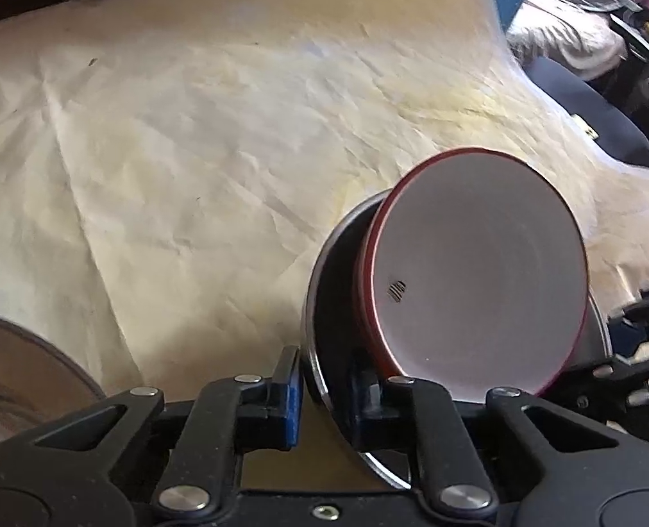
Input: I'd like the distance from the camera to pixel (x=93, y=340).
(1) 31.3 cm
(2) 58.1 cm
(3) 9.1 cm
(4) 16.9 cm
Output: 4
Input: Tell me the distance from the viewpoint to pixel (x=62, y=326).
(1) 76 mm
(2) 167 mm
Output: 2
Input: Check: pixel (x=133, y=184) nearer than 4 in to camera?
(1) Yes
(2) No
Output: 2
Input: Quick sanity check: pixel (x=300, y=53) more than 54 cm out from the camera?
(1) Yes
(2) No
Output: 2
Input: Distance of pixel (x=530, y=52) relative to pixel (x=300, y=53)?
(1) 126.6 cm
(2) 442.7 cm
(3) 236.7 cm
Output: 1
